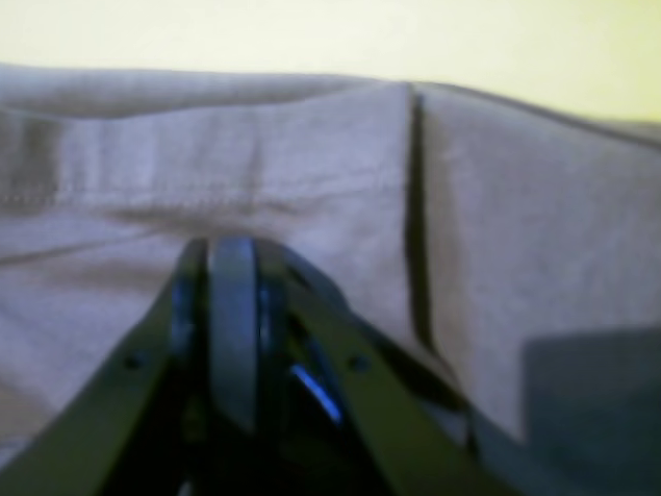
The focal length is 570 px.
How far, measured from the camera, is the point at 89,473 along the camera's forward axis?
57 mm

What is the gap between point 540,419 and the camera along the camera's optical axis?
0.362ft

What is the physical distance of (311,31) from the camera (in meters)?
0.134

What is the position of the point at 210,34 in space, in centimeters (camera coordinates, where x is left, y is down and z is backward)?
(3.0, -5.1, -14.0)

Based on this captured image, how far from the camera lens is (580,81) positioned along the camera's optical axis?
121mm

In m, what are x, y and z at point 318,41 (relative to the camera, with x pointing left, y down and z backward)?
(0.004, -0.046, -0.134)

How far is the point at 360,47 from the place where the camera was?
13.1 centimetres

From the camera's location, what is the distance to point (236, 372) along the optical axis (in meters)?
0.087

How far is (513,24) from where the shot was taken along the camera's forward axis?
0.125 meters

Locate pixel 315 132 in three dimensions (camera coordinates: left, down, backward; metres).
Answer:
(0.004, -0.023, -0.119)

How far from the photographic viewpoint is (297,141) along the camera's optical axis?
0.120 meters

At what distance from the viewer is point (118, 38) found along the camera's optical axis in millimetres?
144
